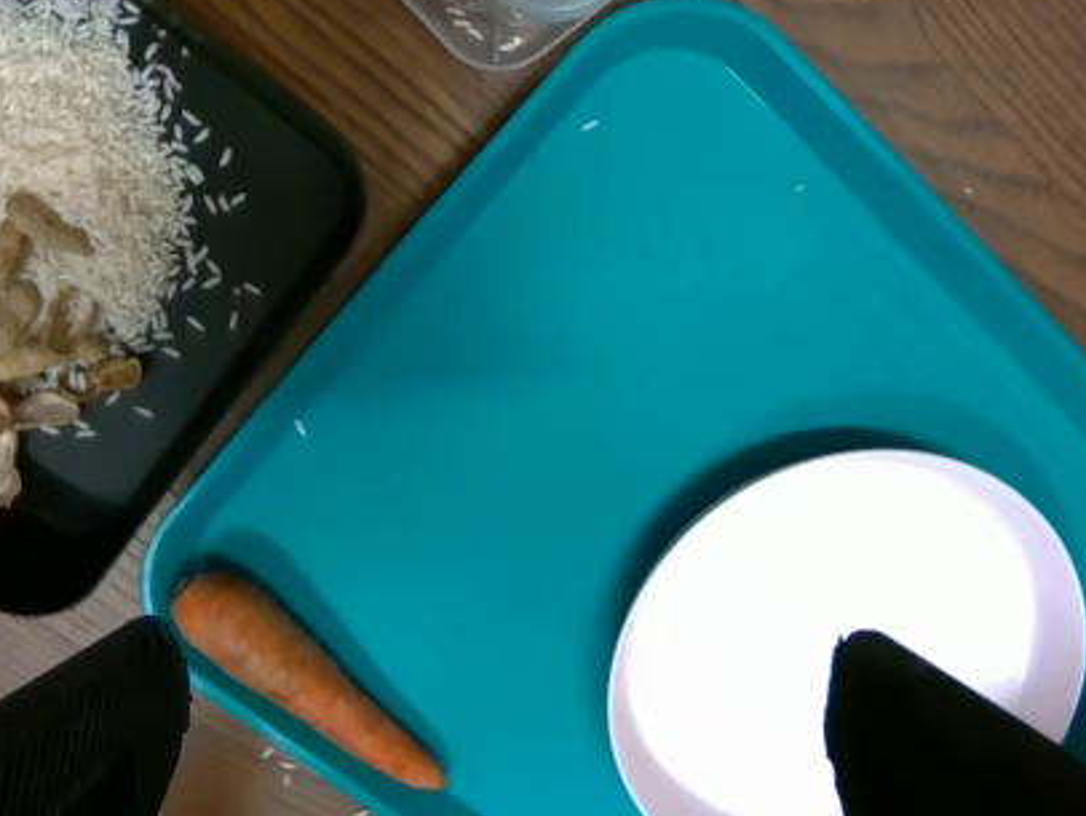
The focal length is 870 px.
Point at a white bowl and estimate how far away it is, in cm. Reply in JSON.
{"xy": [886, 541], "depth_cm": 33.1}
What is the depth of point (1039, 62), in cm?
30.2
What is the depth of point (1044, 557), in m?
0.33
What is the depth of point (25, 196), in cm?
27.7
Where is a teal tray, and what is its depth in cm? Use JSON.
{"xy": [688, 300], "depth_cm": 30.8}
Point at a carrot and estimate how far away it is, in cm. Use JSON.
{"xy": [236, 627], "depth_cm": 29.8}
